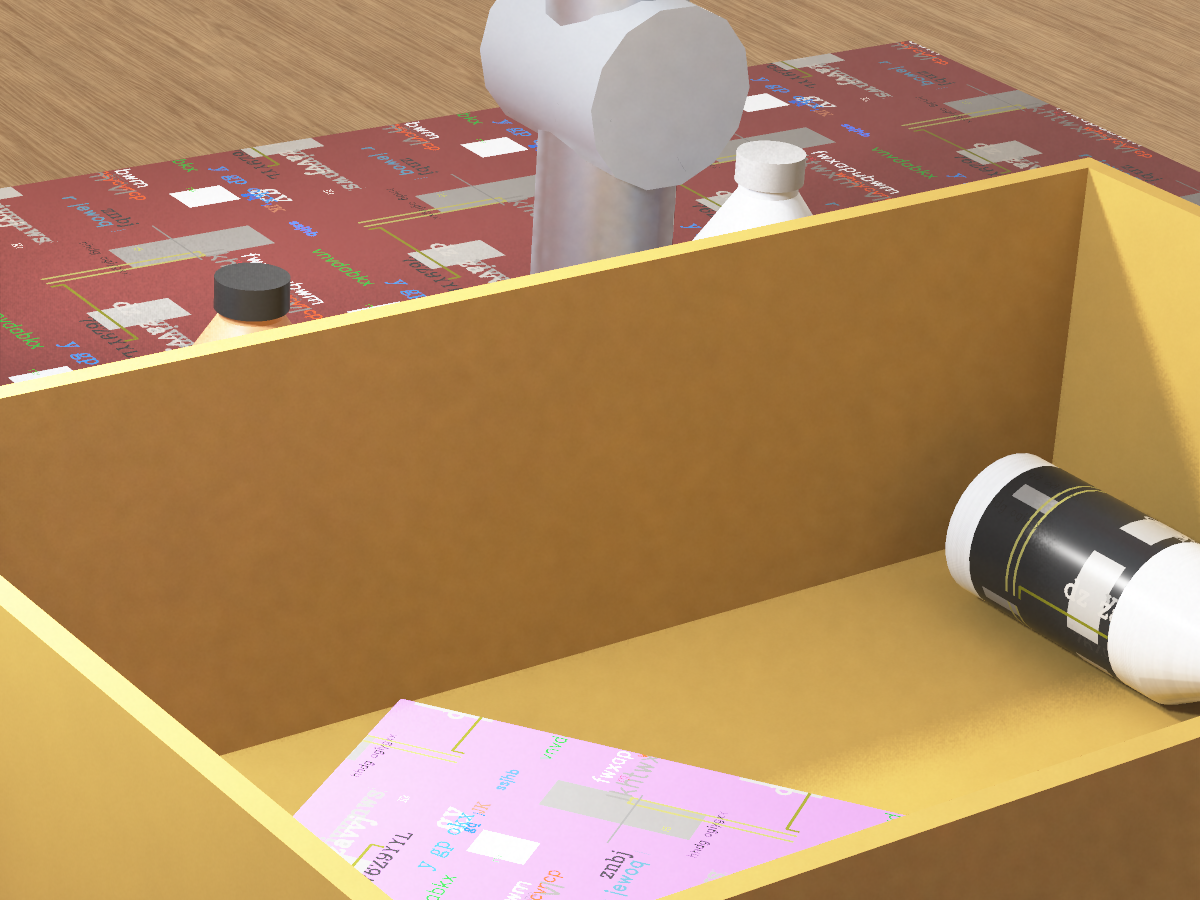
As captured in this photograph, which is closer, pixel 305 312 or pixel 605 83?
pixel 605 83

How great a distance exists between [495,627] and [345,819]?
22.5 centimetres

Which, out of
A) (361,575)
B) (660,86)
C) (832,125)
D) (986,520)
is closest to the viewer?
(361,575)

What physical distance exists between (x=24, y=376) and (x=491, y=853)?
0.57 meters

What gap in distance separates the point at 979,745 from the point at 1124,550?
10.2 centimetres

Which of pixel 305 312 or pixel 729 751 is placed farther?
pixel 305 312

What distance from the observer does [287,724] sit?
138.1cm

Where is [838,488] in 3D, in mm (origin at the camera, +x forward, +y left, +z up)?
(1516, -100, -16)

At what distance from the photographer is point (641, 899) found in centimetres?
117.8

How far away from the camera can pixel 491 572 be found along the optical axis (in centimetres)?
141.5

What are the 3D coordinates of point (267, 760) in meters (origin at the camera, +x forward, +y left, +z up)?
(1.365, 0.126, -0.118)

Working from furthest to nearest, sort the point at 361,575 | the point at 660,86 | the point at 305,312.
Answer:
the point at 305,312 > the point at 660,86 > the point at 361,575

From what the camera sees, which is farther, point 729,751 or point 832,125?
point 832,125

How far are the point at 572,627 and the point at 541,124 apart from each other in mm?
280

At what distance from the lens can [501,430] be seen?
54.75 inches

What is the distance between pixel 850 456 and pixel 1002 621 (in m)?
0.09

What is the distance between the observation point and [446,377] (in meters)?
1.36

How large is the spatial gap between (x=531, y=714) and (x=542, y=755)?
0.15m

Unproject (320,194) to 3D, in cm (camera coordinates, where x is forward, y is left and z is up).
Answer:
(193.5, 15.0, 13.7)

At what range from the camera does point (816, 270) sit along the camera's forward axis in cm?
146.1

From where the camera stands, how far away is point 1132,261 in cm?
152.6

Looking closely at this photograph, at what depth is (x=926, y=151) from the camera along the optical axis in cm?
205.9

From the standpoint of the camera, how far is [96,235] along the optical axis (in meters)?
1.86
